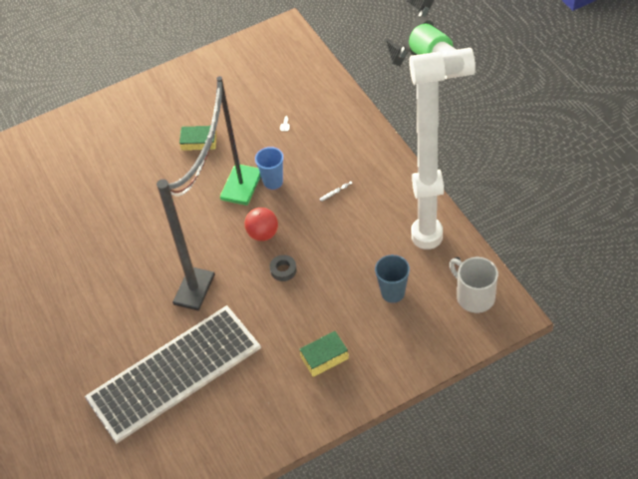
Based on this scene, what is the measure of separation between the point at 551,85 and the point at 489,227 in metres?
0.703

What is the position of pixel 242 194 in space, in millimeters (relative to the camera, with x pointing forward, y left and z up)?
(2499, 180, 107)

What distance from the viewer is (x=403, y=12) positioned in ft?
13.828

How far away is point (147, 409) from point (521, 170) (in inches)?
76.52

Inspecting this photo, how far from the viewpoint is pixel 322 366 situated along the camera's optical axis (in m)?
2.198

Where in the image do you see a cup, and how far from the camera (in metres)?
[392,277], 2.318 metres

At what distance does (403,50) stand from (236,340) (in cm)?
72.0

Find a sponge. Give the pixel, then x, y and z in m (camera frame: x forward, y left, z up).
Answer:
[324,353], at (2.200, -0.011, -0.237)

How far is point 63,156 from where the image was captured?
2.633 m

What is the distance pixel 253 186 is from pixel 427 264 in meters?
0.462

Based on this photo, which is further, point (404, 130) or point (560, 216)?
point (404, 130)

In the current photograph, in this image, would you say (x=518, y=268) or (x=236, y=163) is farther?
(x=518, y=268)

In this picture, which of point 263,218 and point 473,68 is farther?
point 263,218

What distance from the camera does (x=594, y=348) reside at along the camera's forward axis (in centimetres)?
325.4

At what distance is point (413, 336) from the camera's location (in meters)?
2.252

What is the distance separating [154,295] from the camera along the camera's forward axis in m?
2.363

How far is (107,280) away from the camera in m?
2.397

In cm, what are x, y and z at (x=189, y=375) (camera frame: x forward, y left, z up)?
(221.6, 27.0, -28.5)

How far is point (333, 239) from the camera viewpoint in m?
2.420
